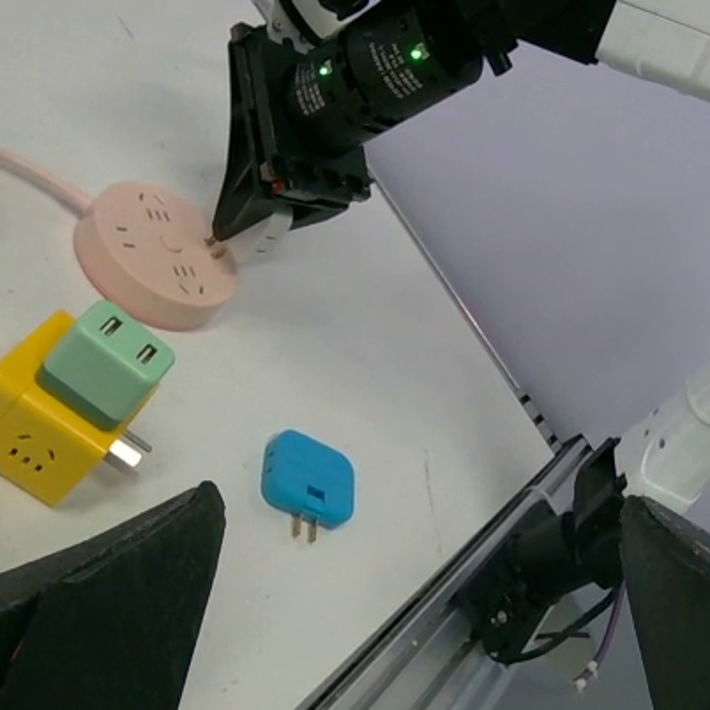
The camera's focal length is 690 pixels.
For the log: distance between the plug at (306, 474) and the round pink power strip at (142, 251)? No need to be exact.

17 cm

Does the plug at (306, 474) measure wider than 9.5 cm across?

no

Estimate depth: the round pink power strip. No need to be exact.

43 cm

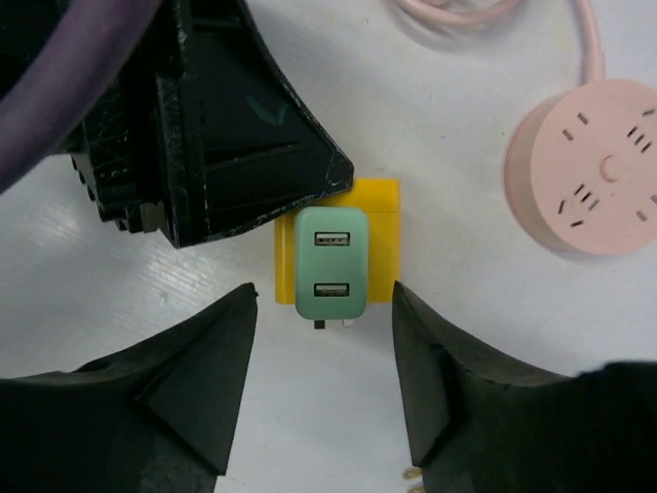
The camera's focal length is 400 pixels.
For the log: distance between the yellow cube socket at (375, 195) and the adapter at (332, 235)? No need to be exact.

5 cm

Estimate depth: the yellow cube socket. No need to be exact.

18 cm

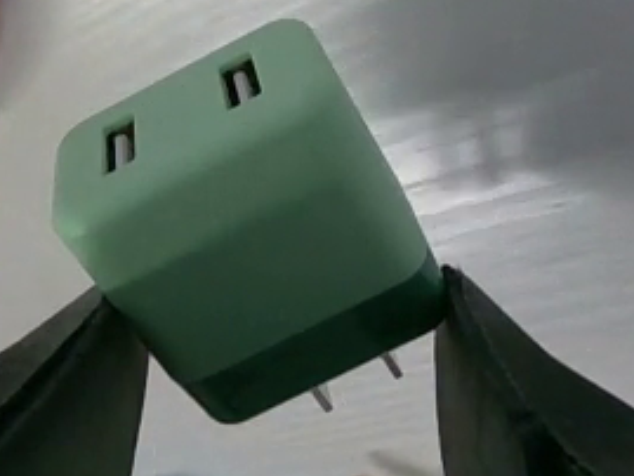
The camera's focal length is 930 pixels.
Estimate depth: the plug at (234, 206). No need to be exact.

12 cm

